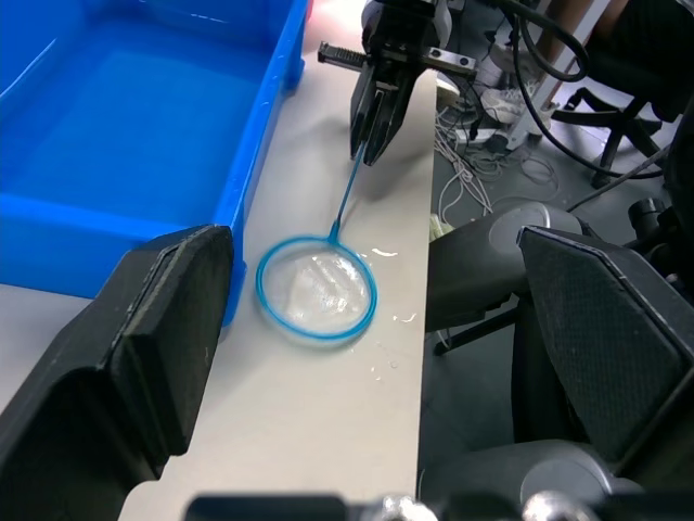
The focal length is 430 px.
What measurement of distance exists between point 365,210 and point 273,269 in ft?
0.29

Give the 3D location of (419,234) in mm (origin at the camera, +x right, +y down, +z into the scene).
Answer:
(54, -18, 313)

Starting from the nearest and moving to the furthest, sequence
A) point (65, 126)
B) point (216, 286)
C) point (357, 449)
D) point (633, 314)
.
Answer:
point (633, 314) < point (216, 286) < point (357, 449) < point (65, 126)

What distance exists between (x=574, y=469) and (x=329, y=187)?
277mm

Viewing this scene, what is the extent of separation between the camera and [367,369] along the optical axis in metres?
0.25

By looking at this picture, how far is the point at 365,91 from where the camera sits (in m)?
0.31

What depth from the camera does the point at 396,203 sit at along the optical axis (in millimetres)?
325

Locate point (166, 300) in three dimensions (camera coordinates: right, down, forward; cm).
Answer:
(-2.6, 0.6, 6.3)

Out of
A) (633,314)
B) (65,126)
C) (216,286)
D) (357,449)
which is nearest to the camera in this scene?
(633,314)

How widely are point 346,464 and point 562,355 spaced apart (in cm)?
16.3

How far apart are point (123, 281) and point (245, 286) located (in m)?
0.20

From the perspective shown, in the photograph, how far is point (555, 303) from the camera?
84 millimetres

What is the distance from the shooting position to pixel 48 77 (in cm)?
30.3

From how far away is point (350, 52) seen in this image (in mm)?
325

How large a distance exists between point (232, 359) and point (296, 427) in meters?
0.05

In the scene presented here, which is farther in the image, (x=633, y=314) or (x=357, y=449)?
(x=357, y=449)

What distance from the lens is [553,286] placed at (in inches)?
3.35

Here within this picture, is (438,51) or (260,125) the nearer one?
(260,125)

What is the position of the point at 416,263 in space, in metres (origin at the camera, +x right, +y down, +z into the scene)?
(0.050, 0.003, 0.299)

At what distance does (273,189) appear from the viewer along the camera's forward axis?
0.30 metres

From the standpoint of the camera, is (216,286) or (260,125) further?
(260,125)

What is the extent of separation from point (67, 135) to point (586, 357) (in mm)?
320

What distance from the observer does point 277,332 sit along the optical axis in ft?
0.81
